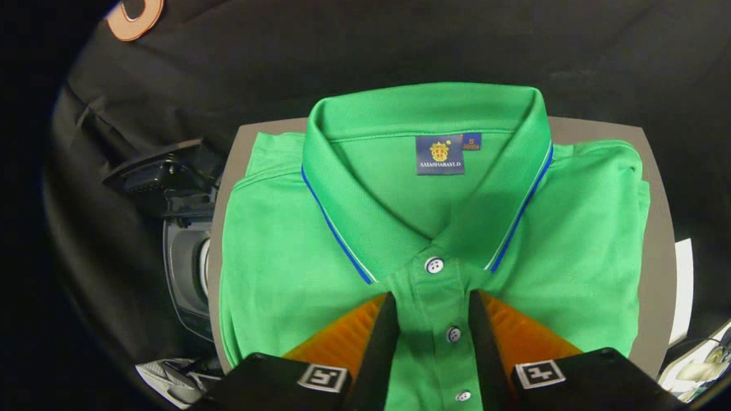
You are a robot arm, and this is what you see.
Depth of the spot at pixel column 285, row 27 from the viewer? 38.8 cm.
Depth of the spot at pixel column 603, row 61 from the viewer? 31.3 cm.
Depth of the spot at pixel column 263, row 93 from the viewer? 58.8 cm.
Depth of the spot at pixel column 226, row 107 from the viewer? 64.5 cm.
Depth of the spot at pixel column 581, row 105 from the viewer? 47.2 cm.
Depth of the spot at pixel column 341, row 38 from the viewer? 42.2 cm.
